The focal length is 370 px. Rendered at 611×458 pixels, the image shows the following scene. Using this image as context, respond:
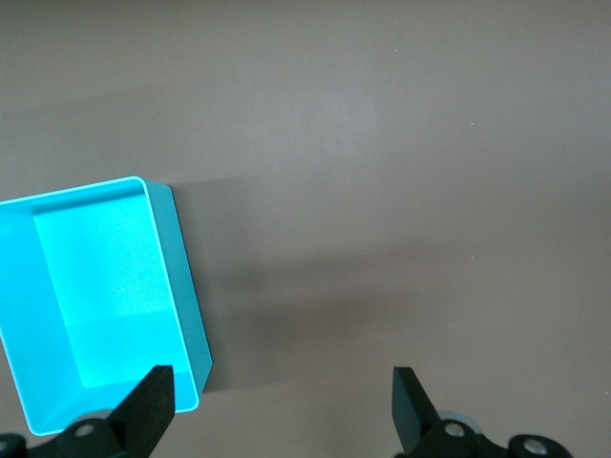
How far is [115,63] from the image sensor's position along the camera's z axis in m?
0.538

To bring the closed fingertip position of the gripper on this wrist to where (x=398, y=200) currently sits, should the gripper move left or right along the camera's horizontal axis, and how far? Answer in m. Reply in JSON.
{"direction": "right", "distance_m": 0.145}

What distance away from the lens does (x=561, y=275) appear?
0.564 meters

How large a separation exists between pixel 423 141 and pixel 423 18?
0.562 ft

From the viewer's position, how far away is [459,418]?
1.966 ft

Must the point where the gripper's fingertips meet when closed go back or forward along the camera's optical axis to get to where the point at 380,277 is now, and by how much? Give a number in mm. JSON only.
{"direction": "forward", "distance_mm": 407}

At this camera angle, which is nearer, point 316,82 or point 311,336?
point 316,82

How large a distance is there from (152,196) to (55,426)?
0.366 meters

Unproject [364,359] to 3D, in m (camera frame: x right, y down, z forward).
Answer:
(0.089, 0.201, 0.590)

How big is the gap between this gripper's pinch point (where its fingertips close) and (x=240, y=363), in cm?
46.7

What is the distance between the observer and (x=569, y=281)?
22.25 inches

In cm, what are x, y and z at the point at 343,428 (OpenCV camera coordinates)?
(5.7, 32.3, 60.7)

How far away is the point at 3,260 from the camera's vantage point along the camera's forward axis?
0.504 metres

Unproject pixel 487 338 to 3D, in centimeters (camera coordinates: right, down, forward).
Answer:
(28.2, 16.6, 58.1)

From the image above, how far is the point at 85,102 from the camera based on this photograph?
54.6 centimetres

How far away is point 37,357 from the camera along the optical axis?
1.747 ft

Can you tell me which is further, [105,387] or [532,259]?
[105,387]

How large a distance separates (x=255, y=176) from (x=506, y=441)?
59.2cm

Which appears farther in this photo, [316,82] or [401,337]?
[401,337]

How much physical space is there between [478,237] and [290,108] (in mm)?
342

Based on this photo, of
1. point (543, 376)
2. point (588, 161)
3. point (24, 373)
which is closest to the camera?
point (24, 373)

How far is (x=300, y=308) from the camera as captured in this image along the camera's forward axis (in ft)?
1.906

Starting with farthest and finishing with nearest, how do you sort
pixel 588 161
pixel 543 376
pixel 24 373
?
pixel 543 376 > pixel 588 161 > pixel 24 373

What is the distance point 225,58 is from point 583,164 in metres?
0.548

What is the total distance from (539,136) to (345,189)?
0.295 meters

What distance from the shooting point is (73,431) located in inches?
4.02

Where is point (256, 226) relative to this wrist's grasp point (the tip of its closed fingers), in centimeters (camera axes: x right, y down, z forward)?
(-6.9, -7.2, 40.1)
